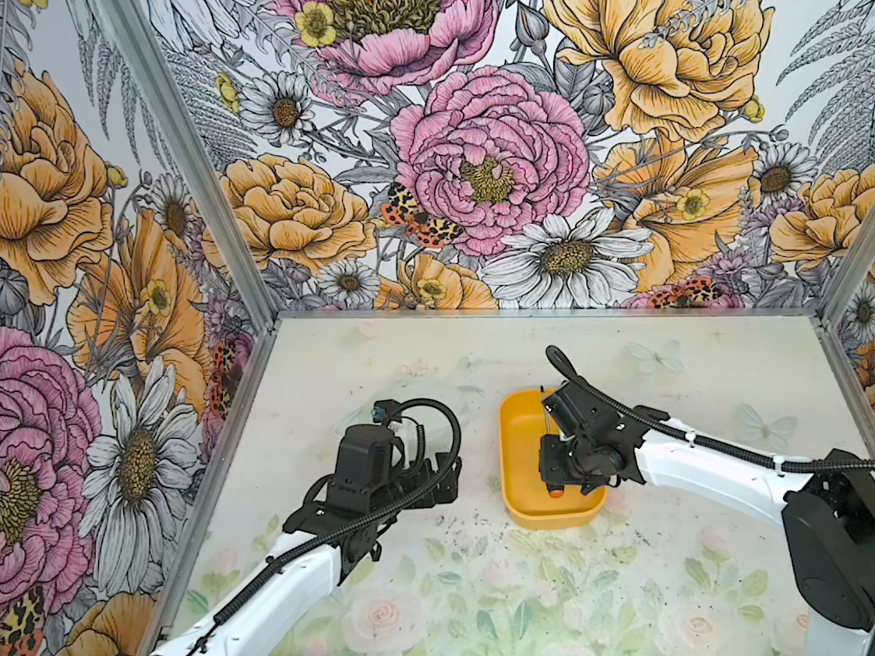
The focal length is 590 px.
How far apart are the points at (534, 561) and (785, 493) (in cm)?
48.3
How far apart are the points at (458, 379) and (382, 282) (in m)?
0.274
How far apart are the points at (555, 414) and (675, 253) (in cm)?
57.6
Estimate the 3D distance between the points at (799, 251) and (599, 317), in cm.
41.5
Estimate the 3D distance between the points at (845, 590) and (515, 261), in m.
0.845
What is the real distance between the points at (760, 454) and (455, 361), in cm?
70.9
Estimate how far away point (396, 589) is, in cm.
87.9
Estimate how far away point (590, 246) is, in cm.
115.8
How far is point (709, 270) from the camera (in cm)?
120.8
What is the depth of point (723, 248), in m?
1.158
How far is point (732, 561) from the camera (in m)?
0.905
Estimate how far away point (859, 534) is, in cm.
52.0
